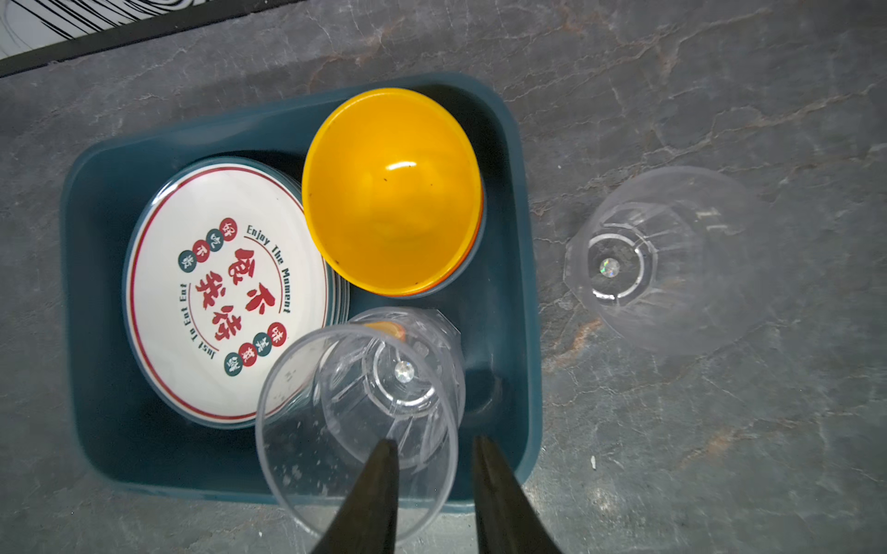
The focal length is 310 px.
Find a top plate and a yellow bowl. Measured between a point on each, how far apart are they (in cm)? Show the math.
Top plate: at (229, 285), depth ≈ 26.5 cm
Yellow bowl: at (392, 189), depth ≈ 21.6 cm
Offset in the image plane ≈ 15.9 cm
Depth offset = 26.5 - 21.6 = 4.9 cm
Straight-line distance = √(offset in the image plane² + depth offset²) = √(15.9² + 4.9²) = 16.6 cm
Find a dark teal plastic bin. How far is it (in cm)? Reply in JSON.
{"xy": [155, 453], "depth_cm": 25.7}
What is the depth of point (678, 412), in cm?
22.5
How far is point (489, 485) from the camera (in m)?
0.073
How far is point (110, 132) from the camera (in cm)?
32.9
